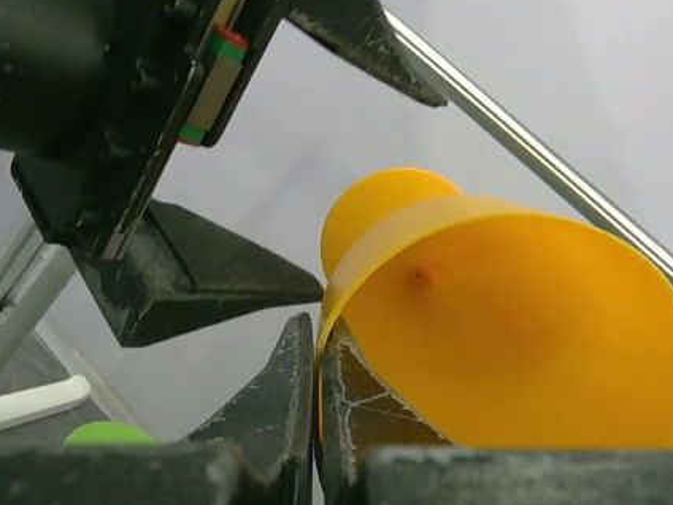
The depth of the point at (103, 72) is 0.158 metres.
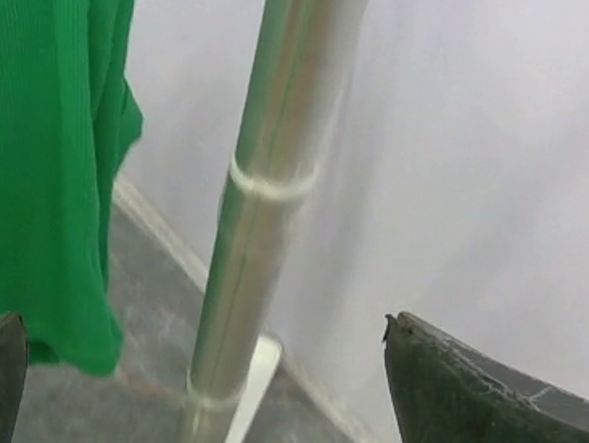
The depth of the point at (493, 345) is 0.391 metres.
